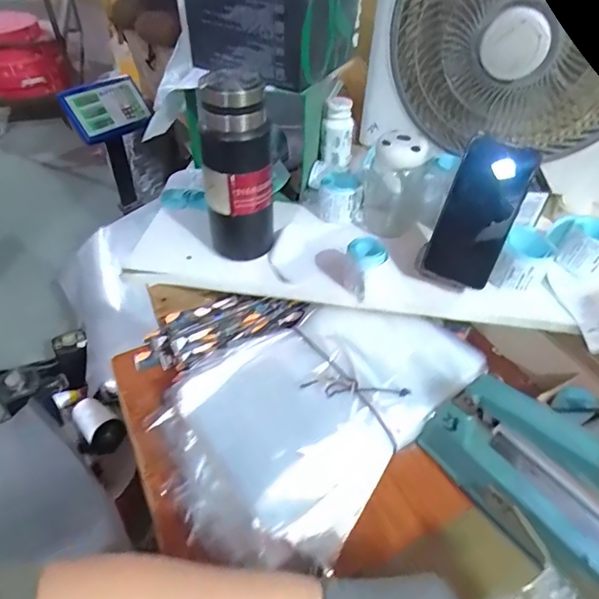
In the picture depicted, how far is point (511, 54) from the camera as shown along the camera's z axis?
55.8 cm

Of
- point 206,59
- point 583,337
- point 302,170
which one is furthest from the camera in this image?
point 302,170

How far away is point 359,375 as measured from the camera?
51.2cm

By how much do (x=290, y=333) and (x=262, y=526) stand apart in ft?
0.744

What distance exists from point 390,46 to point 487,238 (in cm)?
32.8

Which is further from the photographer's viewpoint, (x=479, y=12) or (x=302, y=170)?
(x=302, y=170)

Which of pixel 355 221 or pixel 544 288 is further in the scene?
pixel 355 221

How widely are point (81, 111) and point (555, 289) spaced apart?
1.271 m

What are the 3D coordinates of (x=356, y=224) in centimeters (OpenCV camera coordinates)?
(8.3, -10.9, 65.4)

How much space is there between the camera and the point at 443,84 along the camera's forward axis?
0.646m

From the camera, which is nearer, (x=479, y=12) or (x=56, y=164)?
(x=479, y=12)

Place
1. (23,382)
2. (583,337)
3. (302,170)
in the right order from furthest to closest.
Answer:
(23,382)
(302,170)
(583,337)

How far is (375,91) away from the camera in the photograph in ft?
2.289

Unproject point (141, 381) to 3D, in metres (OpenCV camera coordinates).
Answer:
(-0.209, 0.108, 0.594)

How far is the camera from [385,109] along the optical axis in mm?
705

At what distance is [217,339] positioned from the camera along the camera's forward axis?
587 millimetres

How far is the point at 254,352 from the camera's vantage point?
1.794 ft

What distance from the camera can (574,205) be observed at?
65.4cm

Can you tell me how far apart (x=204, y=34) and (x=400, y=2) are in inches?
10.46

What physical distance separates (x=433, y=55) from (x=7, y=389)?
0.837 meters

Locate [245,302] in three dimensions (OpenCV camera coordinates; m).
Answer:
(-0.073, 0.005, 0.613)

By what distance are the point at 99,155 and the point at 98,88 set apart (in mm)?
786

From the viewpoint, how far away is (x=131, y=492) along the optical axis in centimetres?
90.9
